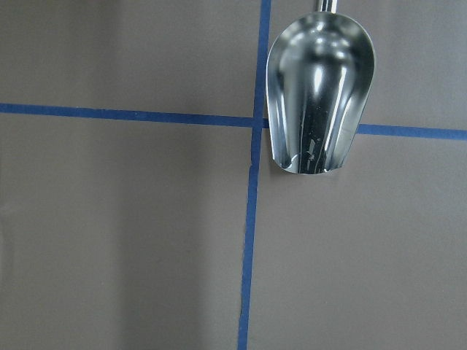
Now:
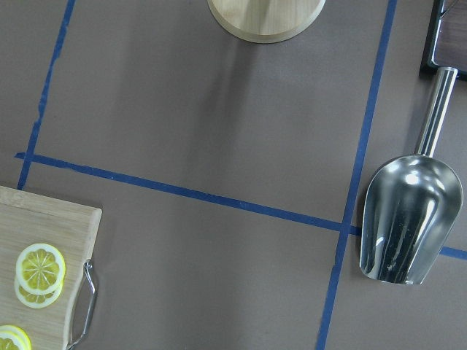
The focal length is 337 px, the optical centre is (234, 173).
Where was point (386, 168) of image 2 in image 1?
[284, 37]
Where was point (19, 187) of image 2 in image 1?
out of view
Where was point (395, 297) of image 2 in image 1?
[321, 189]
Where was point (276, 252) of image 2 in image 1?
[185, 163]
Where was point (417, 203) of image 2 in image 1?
[326, 76]
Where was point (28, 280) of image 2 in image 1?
out of view
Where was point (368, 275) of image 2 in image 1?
[287, 169]
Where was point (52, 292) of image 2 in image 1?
out of view
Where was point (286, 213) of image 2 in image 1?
[190, 117]
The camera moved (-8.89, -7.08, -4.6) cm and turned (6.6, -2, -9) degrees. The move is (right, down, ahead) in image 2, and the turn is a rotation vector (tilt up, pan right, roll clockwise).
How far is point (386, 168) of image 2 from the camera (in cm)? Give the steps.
Same point in image 1: (284, 37)
Lens distortion: small
Without the rotation = (284, 37) rotated by (-6.6, 2, 9) degrees = (311, 89)
Disparity in y = 89 - 168 = -79 px
Pixels from centre = 89 - 173 = -84 px
Depth = (focal length × move down - pixels from centre × move ahead) / disparity = (337 × (-7.08) - (-84) × (-4.6)) / (-79) = (-2385.96 - 386.4) / (-79) = -2772.36 / (-79) = 35.1 cm
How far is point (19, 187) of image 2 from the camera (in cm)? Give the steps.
Same point in image 1: out of view, so can't triangulate
Estimated depth ≈ 42.4 cm
